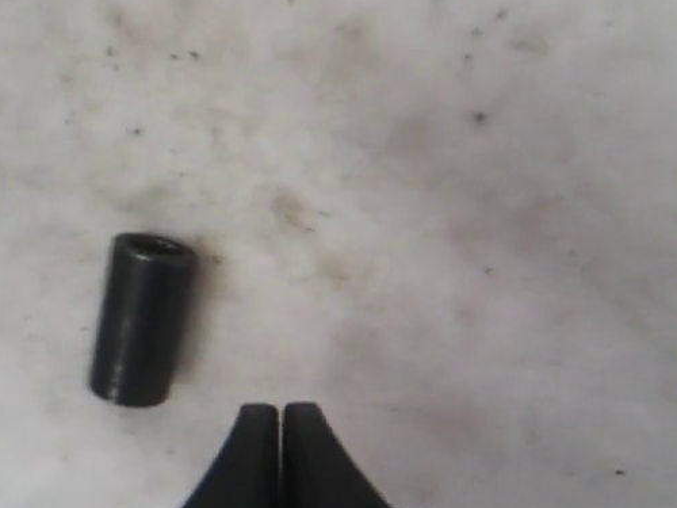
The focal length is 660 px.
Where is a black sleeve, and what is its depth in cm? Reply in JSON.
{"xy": [145, 319], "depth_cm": 13.7}
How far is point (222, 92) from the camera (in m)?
0.136
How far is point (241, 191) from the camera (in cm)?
14.2
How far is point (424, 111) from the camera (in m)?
0.135
